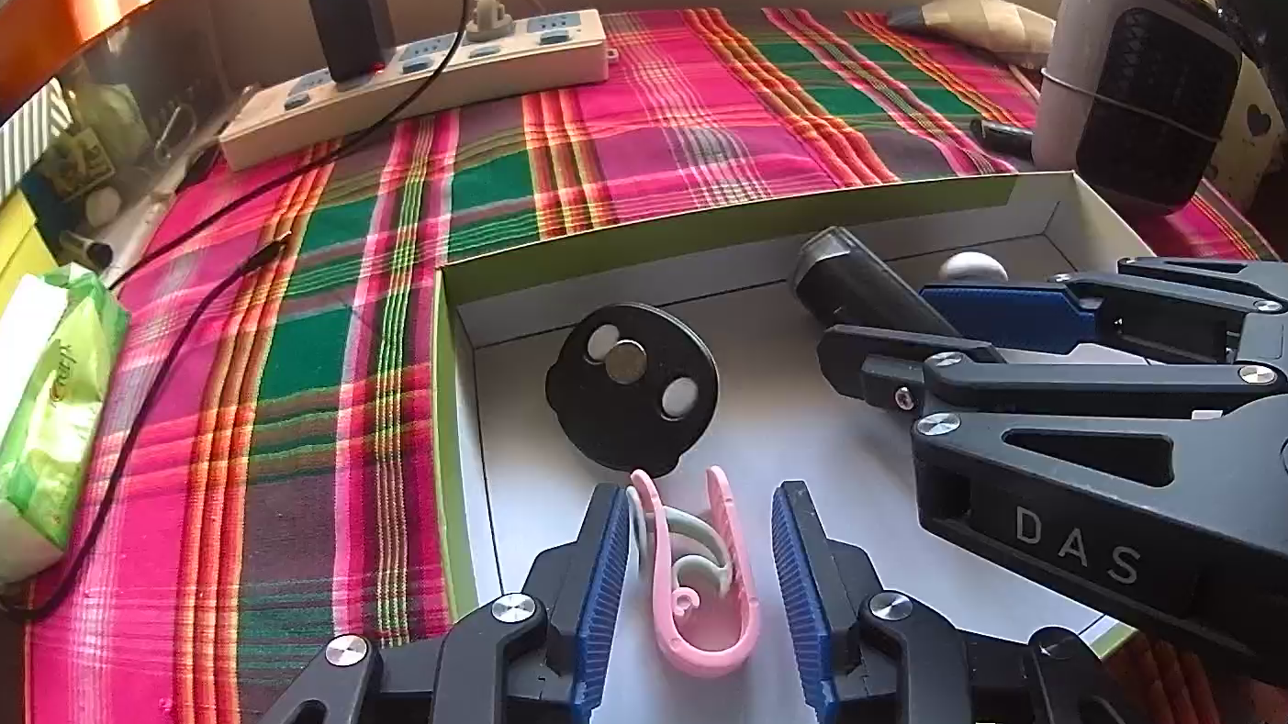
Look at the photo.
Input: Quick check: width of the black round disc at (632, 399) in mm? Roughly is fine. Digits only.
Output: 44
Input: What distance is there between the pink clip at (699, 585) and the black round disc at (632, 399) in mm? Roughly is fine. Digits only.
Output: 47
